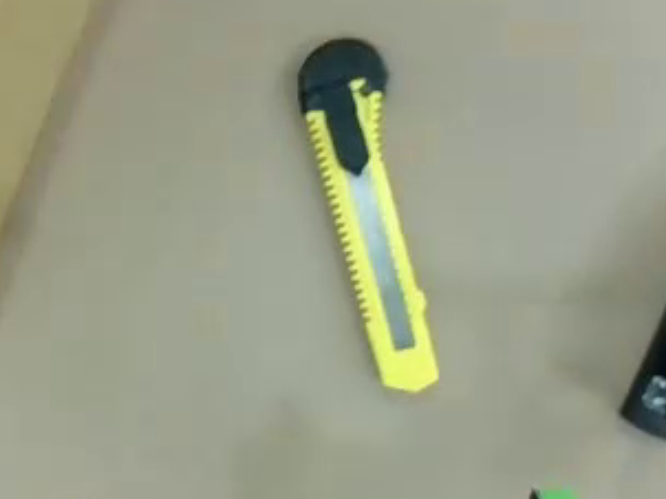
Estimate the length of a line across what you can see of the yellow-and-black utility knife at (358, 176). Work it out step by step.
Physical span ≈ 14.4 cm
Endpoints: (336, 41), (394, 387)
Span in pixels = sqrt((394 - 336)^2 + (387 - 41)^2) = 351 px
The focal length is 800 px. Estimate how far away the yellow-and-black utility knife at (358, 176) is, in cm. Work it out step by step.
Distance = focal length * physical span / span in pixels = 800 * 14.4 / 351 = 32.8 cm
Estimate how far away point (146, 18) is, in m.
0.329
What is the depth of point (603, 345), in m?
0.329
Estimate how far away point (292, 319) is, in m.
0.330
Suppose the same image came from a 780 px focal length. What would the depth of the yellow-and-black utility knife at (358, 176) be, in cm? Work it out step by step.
Distance = focal length * physical span / span in pixels = 780 * 14.4 / 351 = 32.0 cm
